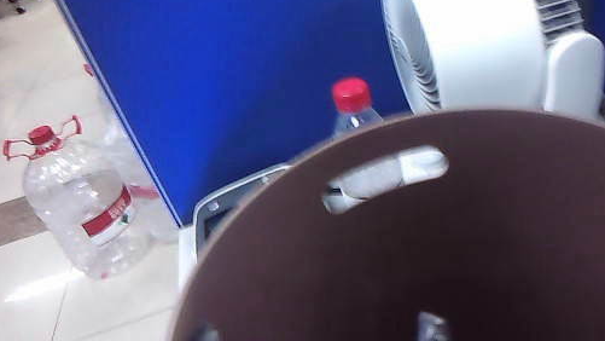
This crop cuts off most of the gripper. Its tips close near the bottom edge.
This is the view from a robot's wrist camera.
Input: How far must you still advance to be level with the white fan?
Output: 38.5 cm.
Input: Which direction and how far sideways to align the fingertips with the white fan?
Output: 9.9 cm right.
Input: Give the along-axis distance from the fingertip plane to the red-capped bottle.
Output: 36.2 cm.
